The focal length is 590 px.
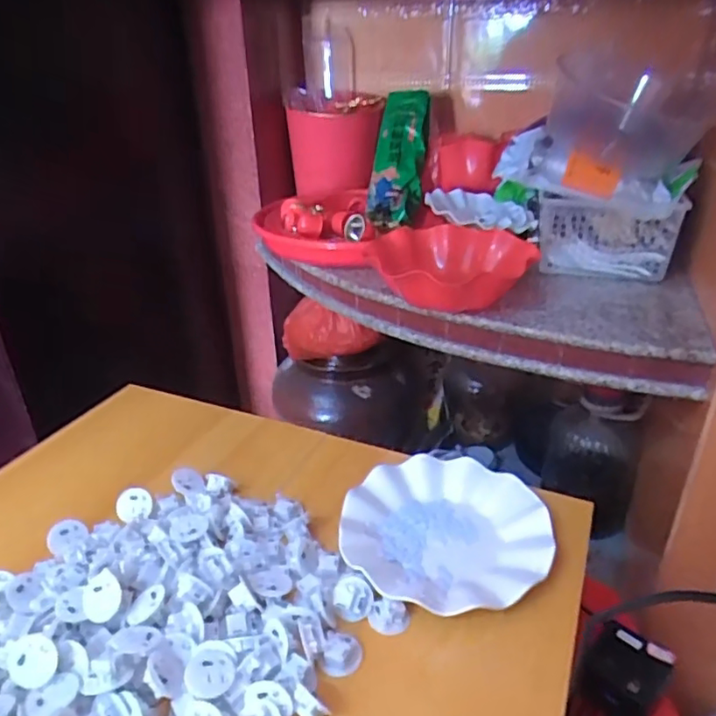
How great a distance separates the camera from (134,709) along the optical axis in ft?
1.25

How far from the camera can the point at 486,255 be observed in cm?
85.9

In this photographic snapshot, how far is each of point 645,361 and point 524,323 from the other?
14.4 cm

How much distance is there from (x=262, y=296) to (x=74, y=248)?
0.42 meters

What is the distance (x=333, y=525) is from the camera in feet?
1.85

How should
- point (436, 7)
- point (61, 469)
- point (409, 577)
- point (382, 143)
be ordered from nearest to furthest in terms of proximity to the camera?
point (409, 577)
point (61, 469)
point (382, 143)
point (436, 7)

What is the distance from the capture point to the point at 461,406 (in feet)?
4.46

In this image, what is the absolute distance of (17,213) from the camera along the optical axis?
1193 millimetres

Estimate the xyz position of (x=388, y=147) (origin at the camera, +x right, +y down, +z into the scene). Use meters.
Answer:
(0.052, -0.364, 1.018)

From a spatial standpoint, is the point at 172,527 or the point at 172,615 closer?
the point at 172,615

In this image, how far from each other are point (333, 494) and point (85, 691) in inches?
11.15

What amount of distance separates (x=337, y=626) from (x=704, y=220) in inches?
28.24

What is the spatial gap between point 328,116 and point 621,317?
0.64 m

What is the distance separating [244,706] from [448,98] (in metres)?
1.07

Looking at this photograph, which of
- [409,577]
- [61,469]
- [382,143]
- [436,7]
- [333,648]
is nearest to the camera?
[333,648]

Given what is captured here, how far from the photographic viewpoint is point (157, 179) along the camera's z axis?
1124 mm

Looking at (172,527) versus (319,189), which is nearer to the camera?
(172,527)

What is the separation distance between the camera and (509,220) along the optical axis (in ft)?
3.05

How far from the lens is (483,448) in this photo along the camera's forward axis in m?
1.33

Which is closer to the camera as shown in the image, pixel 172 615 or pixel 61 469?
pixel 172 615

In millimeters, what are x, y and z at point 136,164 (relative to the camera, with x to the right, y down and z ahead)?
(-429, -375, 1139)

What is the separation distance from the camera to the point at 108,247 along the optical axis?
4.137ft

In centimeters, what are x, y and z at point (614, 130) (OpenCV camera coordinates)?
(38.1, -33.7, 87.4)
